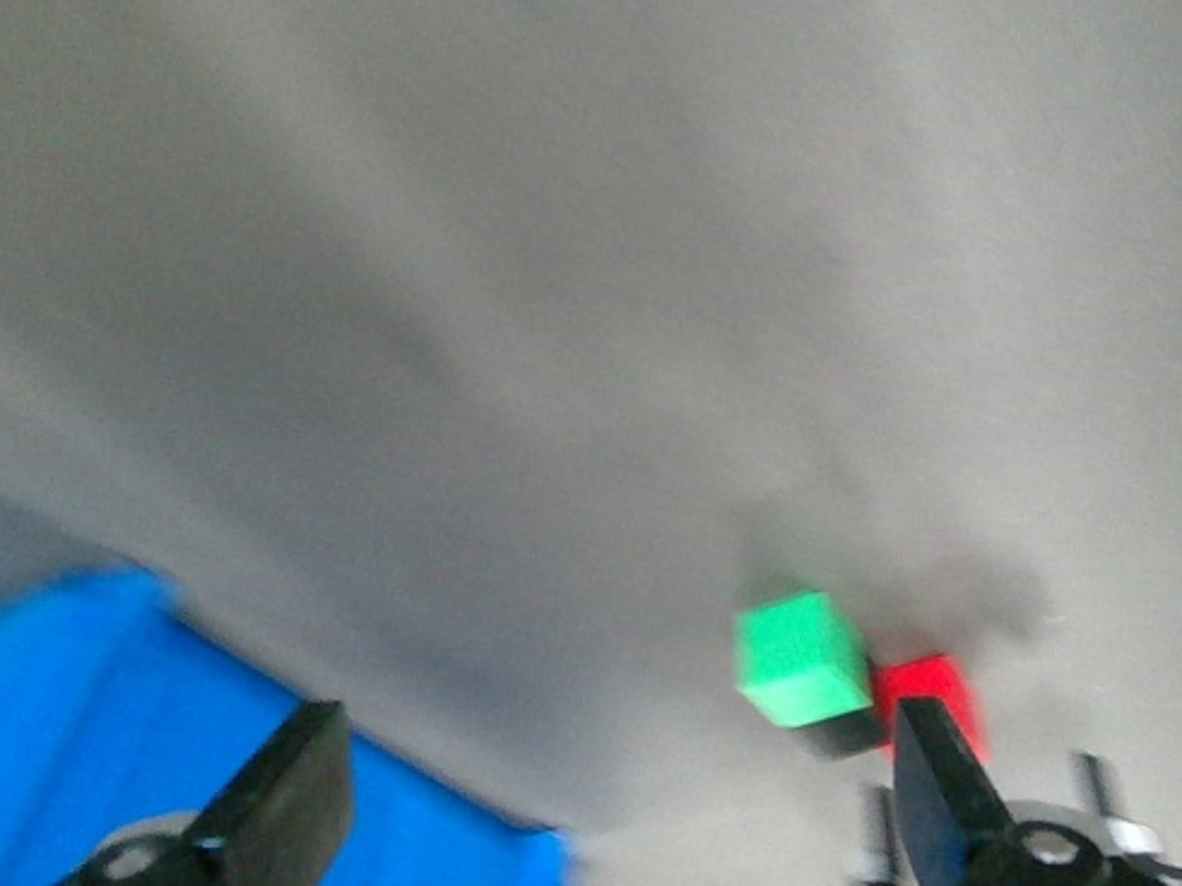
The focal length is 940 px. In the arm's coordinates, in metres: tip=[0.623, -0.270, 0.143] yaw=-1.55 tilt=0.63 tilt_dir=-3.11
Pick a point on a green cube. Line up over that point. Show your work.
Green cube: at (802, 672)
Going straight down, the gripper lands at: (641, 294)
Gap right in the image ≈ 0.054 m
Gap up in the image ≈ -0.146 m
Image right, in the arm's axes = (cos(yaw), sin(yaw)) = (cos(-1.55), sin(-1.55)) = (0.021, -1.000)
Image up, in the arm's axes = (-sin(yaw), cos(yaw)) = (1.000, 0.021)
Move = gap right × image right + gap up × image up = 0.054 × (0.021, -1.000) + (-0.146) × (1.000, 0.021) = (-0.145, -0.057) m
Target = tip + move = (0.623, -0.270) + (-0.145, -0.057) = (0.478, -0.327) m
Distance to move = √((-0.145)² + (-0.057)²) = 0.156 m
Lined up already (within 0.02 m)? 0.156 ≥ 0.02, so no
